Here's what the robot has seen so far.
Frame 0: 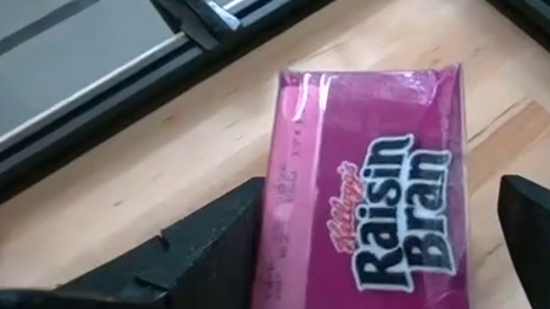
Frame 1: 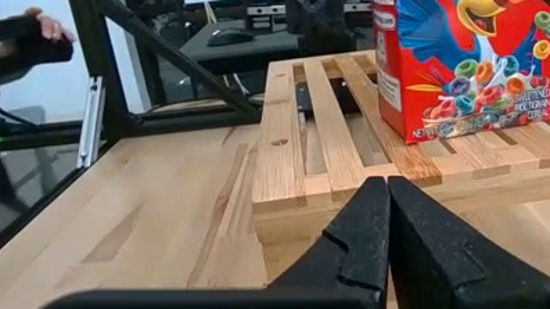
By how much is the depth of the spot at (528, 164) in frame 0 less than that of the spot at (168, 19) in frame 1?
140.9 in

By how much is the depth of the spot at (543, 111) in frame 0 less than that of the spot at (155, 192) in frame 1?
15.5 in

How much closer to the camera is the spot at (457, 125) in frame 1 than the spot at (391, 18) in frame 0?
2.6 in

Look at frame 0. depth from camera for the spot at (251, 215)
3.6 in

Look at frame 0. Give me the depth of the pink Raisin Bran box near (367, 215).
3.6 in

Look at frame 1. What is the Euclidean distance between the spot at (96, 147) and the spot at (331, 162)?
25.1 in

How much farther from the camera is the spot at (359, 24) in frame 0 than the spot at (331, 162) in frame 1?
2.7 in

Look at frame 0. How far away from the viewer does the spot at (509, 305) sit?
7.1 in

